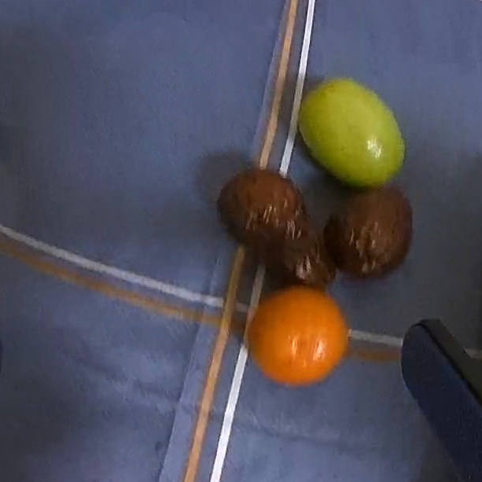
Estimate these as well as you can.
<question>When the green fruit at x=351, y=133 is dragged toward the photo's centre, which side of it leads, right or left?</question>
<answer>left</answer>
<question>If this picture were rotated 90 degrees counterclockwise, which of the orange at x=298, y=336 or the green fruit at x=351, y=133 would be further left?</question>
<answer>the green fruit</answer>
